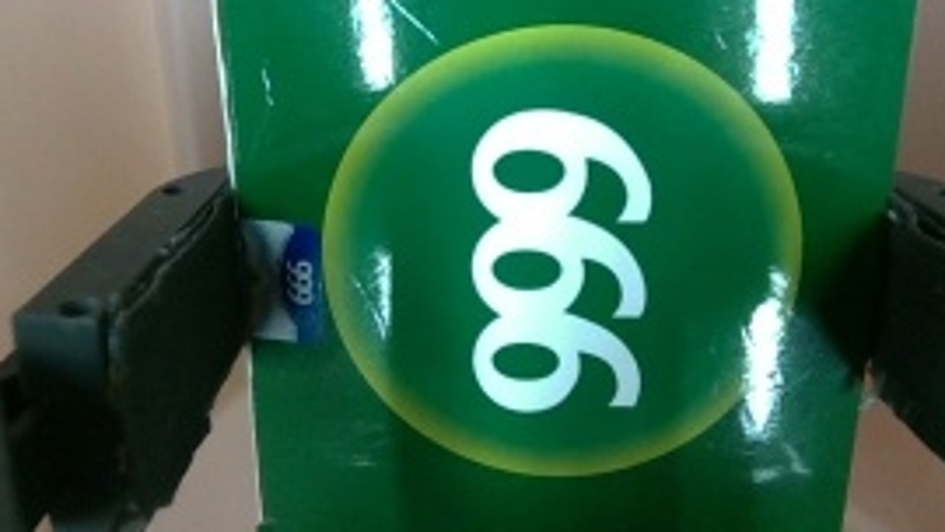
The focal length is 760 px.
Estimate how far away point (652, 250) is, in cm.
8.4
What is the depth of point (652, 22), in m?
0.078
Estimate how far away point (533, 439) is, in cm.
9.0
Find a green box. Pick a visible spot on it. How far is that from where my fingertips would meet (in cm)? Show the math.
Where the fingertips would meet: at (538, 200), depth ≈ 11.2 cm
Green box: at (565, 68), depth ≈ 8.0 cm
Ahead = object depth − fingertip depth = 8.0 − 11.2 = -3.2 cm
Right of the fingertips ≈ 0.0 cm
Down from the fingertips ≈ -1.6 cm
Distance = √(ahead² + right² + down²) = √((-3.2)² + 0.0² + (-1.6)²) = 3.6 cm
